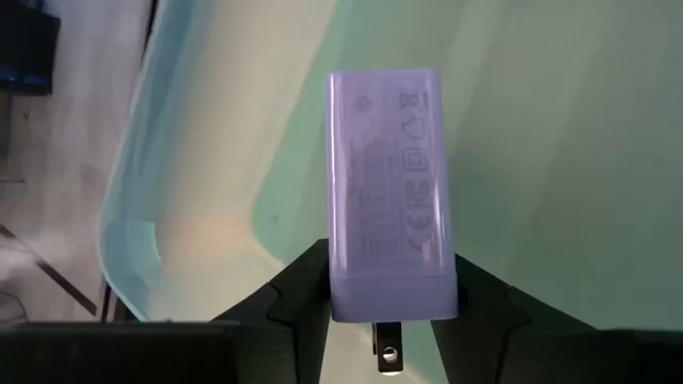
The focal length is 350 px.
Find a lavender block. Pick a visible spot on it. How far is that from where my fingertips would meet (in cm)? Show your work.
Where the fingertips would meet: pixel (376, 255), depth ~ 11.0 cm
Lavender block: pixel (390, 182), depth ~ 8.2 cm
Forward = object depth - fingertip depth = 8.2 - 11.0 = -2.8 cm
Right of the fingertips ~ 0.1 cm
Down from the fingertips ~ -2.2 cm
Distance = sqrt(forward**2 + right**2 + down**2) = sqrt((-2.8)**2 + 0.1**2 + (-2.2)**2) = 3.6 cm
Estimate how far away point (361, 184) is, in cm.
8.2
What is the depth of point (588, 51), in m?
0.108
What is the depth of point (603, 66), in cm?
10.6
